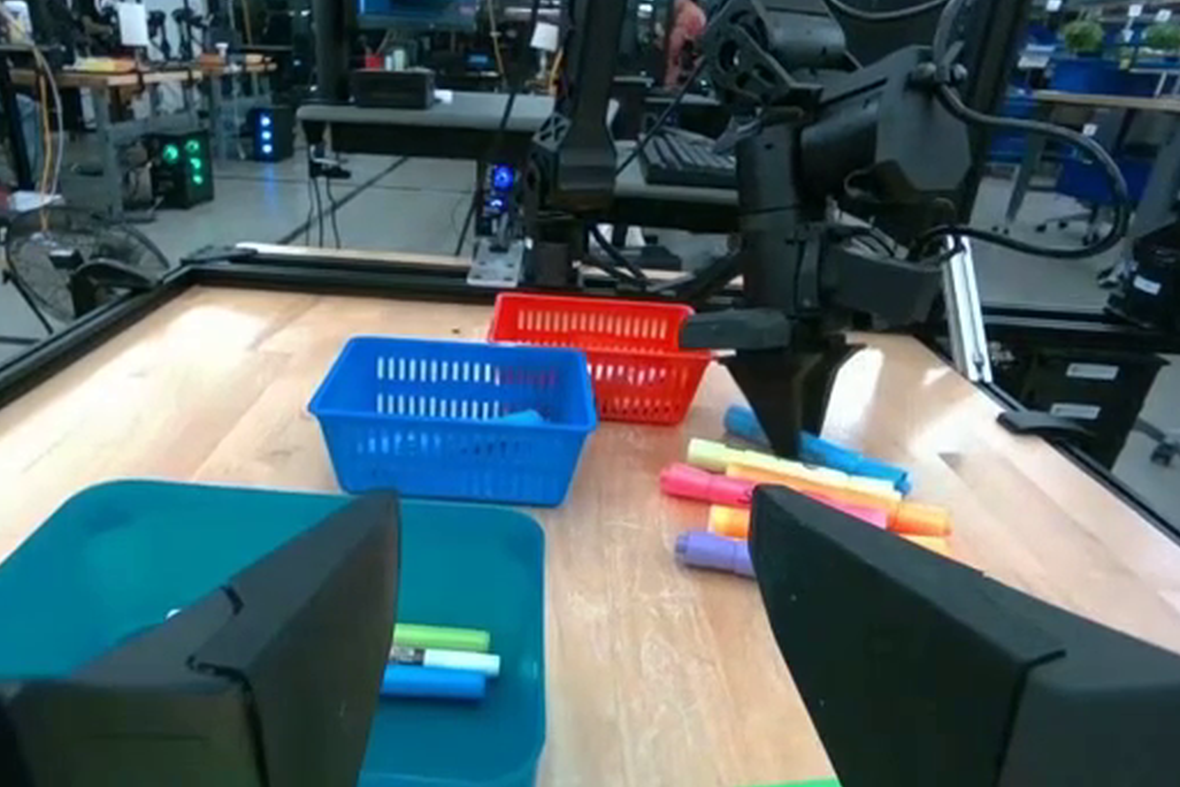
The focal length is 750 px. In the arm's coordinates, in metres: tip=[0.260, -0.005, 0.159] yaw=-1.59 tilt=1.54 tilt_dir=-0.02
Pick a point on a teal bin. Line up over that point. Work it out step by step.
Teal bin: pixel (60, 571)
Going straight down, the gripper lands: below the image
Offset right in the image: about -0.176 m
Offset up in the image: about 0.145 m
Image right, in the arm's axes = (cos(yaw), sin(yaw)) = (cos(-1.59), sin(-1.59)) = (-0.019, -1.000)
Image up, in the arm's axes = (-sin(yaw), cos(yaw)) = (1.000, -0.019)
Move = offset right * image right + offset up * image up = -0.176 * (-0.019, -1.000) + 0.145 * (1.000, -0.019) = (0.148, 0.173) m
Target = tip + move = (0.260, -0.005) + (0.148, 0.173) = (0.408, 0.168) m
Length of the move = sqrt(0.148^2 + 0.173^2) = 0.228 m
Lined up already (within 0.02 m)? 0.228 >= 0.02, so no
